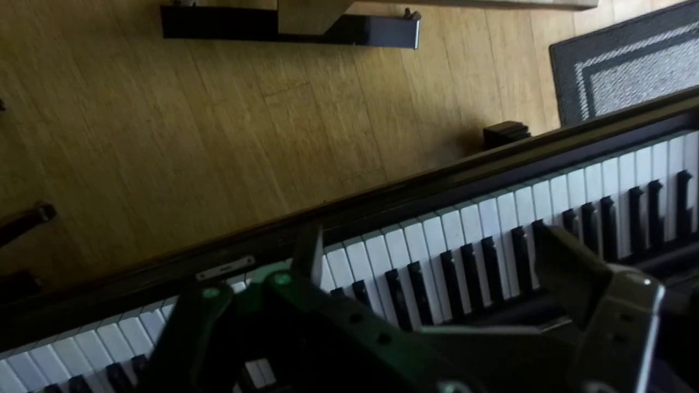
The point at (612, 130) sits 526 mm from the camera.
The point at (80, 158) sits 1095 mm from the camera.
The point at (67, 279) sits 1174 mm from the camera.
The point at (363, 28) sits 1086 mm from the camera.
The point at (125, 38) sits 1040 mm from the camera.
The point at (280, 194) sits 1210 mm from the camera.
